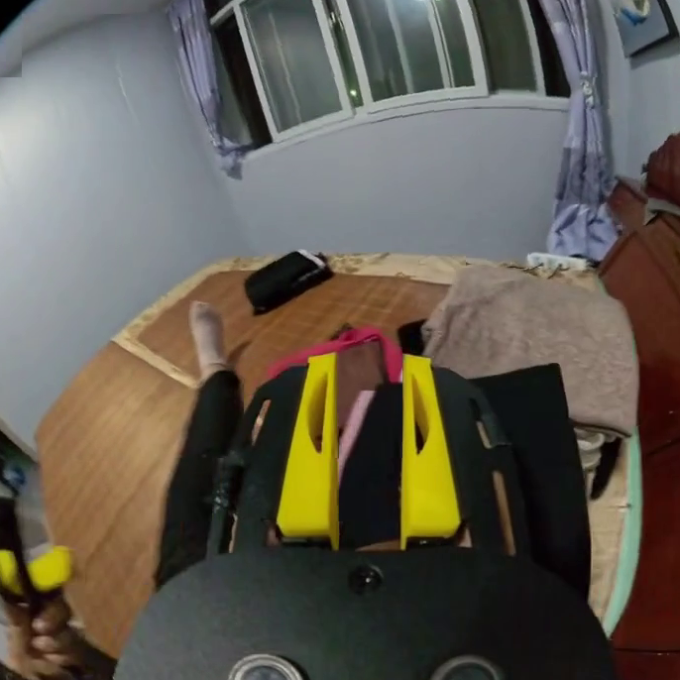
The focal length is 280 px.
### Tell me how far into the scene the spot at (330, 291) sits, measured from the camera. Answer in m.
Roughly 0.979 m.

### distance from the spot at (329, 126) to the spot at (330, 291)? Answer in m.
Around 1.113 m.

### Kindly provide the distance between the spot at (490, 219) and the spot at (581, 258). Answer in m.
approx 0.544 m

